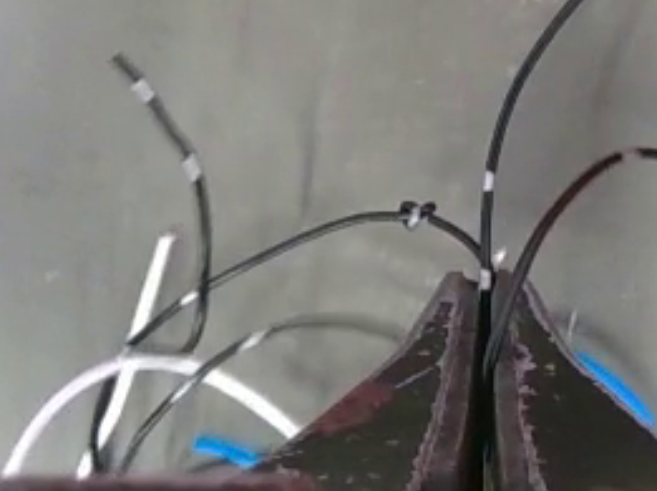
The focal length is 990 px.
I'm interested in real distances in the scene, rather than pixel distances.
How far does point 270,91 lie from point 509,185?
0.139 feet

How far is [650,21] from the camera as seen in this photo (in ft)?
0.46

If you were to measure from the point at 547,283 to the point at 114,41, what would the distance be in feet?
0.27

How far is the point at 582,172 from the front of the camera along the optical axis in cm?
15.2

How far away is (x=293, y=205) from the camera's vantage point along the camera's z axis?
0.560 feet

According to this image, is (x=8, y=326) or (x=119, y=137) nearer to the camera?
(x=119, y=137)

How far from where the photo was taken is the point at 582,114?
149 mm

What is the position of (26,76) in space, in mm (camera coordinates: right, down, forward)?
(-51, -30, 181)

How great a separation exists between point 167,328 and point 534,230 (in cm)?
7.0

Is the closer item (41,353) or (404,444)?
(404,444)

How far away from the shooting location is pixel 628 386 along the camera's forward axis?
160 millimetres

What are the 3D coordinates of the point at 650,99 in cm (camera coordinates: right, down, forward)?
(4.9, -2.2, 14.5)

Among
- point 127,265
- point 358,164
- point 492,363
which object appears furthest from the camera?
point 127,265

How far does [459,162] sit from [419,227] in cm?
1.3

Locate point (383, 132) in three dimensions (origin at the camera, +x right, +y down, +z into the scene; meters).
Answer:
(0.009, -0.018, 0.161)

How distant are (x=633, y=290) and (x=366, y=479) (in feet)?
0.30

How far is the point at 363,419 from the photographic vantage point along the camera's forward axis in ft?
0.30

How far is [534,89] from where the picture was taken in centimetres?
15.1

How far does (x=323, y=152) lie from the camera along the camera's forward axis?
6.54 inches

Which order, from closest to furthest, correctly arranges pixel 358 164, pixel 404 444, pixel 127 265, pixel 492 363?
pixel 404 444 < pixel 492 363 < pixel 358 164 < pixel 127 265

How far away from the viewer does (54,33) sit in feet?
0.58
